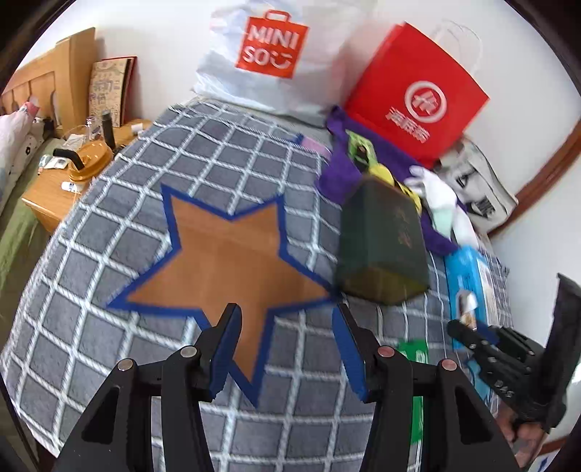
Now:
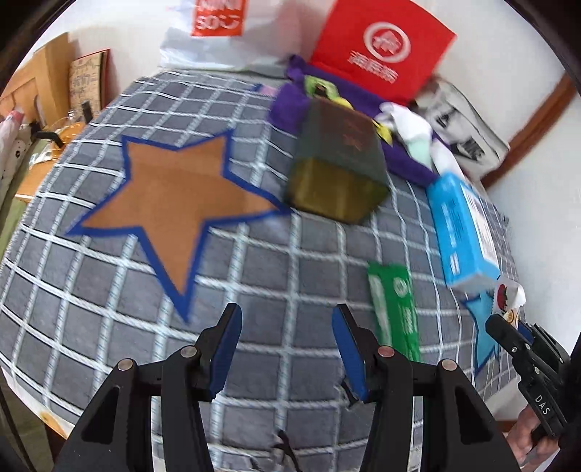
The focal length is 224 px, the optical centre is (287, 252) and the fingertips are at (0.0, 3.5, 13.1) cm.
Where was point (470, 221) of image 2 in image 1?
[481, 294]
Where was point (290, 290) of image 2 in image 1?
[342, 372]
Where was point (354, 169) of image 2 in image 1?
[405, 271]
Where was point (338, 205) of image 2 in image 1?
[378, 288]
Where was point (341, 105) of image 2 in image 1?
[389, 183]
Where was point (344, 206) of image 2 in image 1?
[383, 288]
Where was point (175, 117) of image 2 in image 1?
[219, 169]
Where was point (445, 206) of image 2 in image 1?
[460, 278]
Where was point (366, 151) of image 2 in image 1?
[415, 249]
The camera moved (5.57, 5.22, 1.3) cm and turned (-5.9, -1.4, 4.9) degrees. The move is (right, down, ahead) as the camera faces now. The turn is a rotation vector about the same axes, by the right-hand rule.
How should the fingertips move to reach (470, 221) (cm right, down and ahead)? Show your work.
In image 1: (481, 294)
Lens distortion: too large to triangulate
Estimated depth ≈ 20.3 cm
Right of the camera ≈ 22.4 cm
Down from the camera ≈ -3.8 cm
Offset = (right, down, depth) - fingertips = (22.4, -3.8, 20.3) - (0.0, 3.5, 13.1) = (22.4, -7.3, 7.2) cm
Would the fingertips close on that exact spot? no
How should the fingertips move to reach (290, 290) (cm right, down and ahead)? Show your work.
In image 1: (342, 372)
Lens distortion: too large to triangulate
Estimated depth ≈ 16.2 cm
Right of the camera = (x - centre x) × depth / focal length = (290 - 287) × 16.2 / 224 = 0.2 cm
Down from the camera = (y - centre y) × depth / focal length = (290 - 252) × 16.2 / 224 = 2.7 cm
Offset = (right, down, depth) - fingertips = (0.2, 2.7, 16.2) - (0.0, 3.5, 13.1) = (0.2, -0.8, 3.1) cm
Would the fingertips close on that exact spot? no
